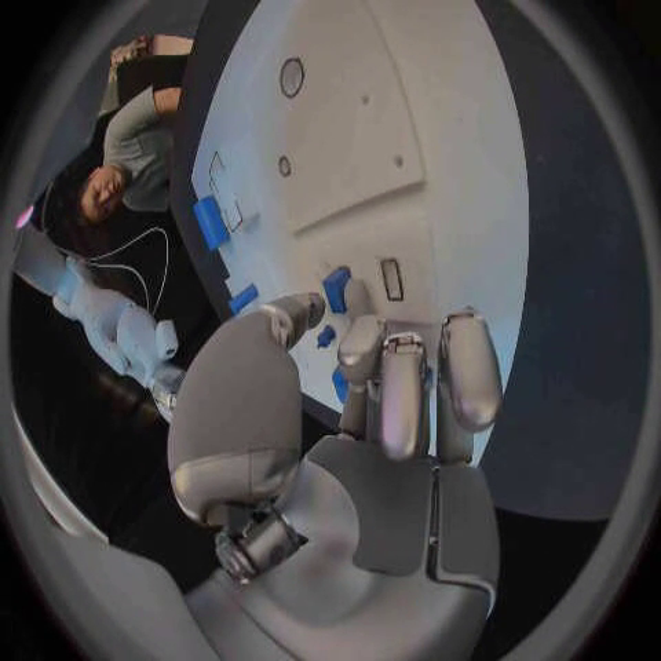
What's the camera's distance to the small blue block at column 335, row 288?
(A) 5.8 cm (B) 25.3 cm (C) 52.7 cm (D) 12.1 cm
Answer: D
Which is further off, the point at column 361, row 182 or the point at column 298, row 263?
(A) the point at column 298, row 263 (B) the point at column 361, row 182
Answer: A
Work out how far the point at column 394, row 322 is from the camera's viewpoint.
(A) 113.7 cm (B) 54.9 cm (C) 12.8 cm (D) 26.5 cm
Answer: C
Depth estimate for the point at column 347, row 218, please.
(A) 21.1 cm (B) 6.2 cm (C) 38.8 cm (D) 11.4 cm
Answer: D
